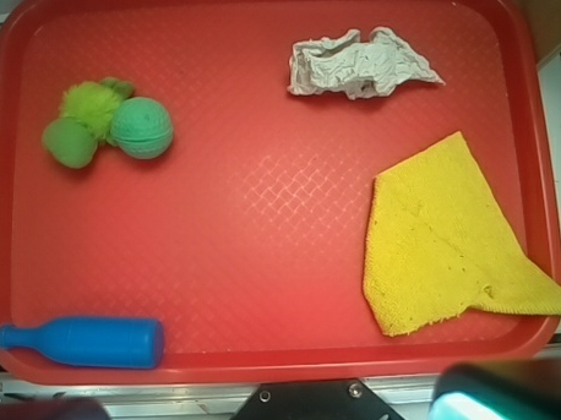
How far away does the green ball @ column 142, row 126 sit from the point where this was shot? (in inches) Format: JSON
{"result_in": 10.0}

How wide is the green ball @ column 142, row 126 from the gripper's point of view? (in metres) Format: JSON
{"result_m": 0.039}

